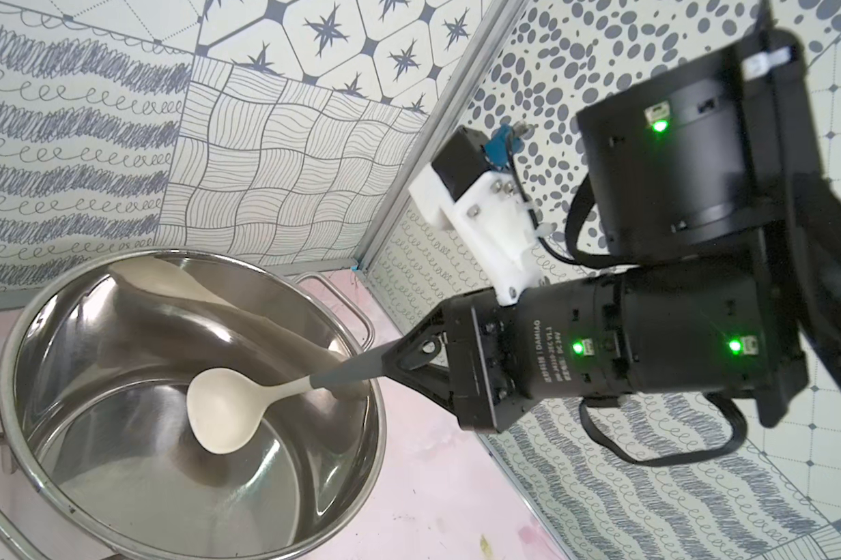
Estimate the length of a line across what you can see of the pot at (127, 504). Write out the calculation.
Actual span ≈ 28.6 cm
Edges: (19, 559), (316, 301)
Span in the image = √((316 − 19)² + (559 − 301)²) = 393 px
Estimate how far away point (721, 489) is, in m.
0.57
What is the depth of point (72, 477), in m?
0.40
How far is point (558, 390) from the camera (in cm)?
22.8
